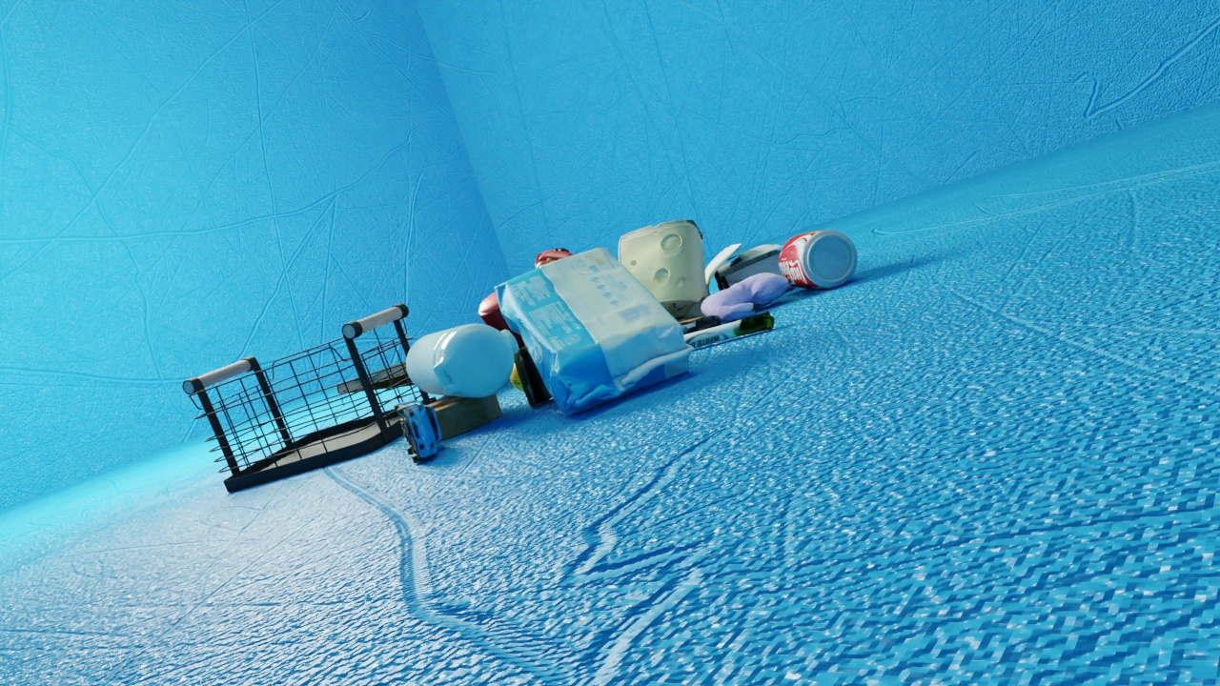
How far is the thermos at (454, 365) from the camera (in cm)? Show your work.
Edges: (405, 360), (514, 360)
Real span parallel to the image plane: about 10.3 cm
Apparent span = 514 - 405 = 109 px
Focal length: about 870 px
Distance from the camera = focal length * real span / apparent span = 870 * 10.3 / 109 = 82.2 cm
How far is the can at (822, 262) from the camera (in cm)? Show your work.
Edges: (778, 259), (857, 259)
Real span parallel to the image plane: about 9.0 cm
Apparent span = 857 - 778 = 79 px
Distance from the camera = focal length * real span / apparent span = 870 * 9.0 / 79 = 99.1 cm
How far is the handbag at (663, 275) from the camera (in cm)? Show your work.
Edges: (679, 220), (679, 319)
Real span parallel to the image plane: about 12.5 cm
Apparent span = 319 - 220 = 99 px
Distance from the camera = focal length * real span / apparent span = 870 * 12.5 / 99 = 109.8 cm
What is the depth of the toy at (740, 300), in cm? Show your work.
Edges: (706, 315), (786, 278)
Real span parallel to the image plane: about 9.9 cm
Apparent span = sqrt((786 - 706)^2 + (315 - 278)^2) = 88 px
Distance from the camera = focal length * real span / apparent span = 870 * 9.9 / 88 = 97.9 cm
